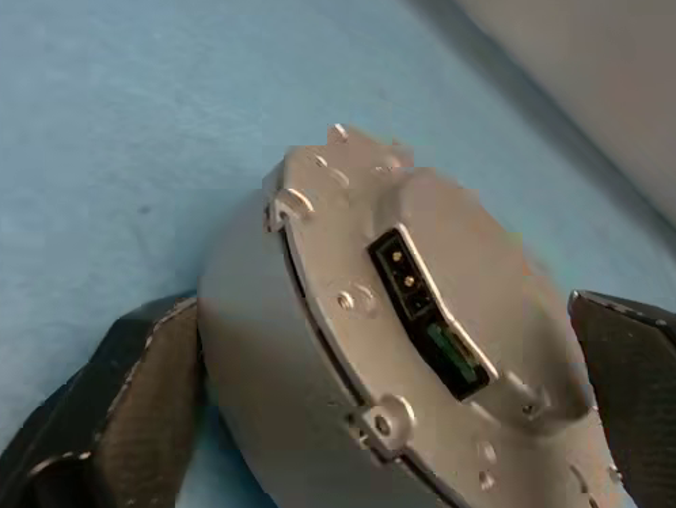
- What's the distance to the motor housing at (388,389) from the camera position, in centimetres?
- 7.5 cm
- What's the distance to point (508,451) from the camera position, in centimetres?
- 8.4 cm
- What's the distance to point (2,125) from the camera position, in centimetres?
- 10.7 cm
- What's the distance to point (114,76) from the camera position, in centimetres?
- 13.4 cm
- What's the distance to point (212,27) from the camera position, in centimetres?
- 17.5 cm
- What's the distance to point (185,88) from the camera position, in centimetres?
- 14.9 cm
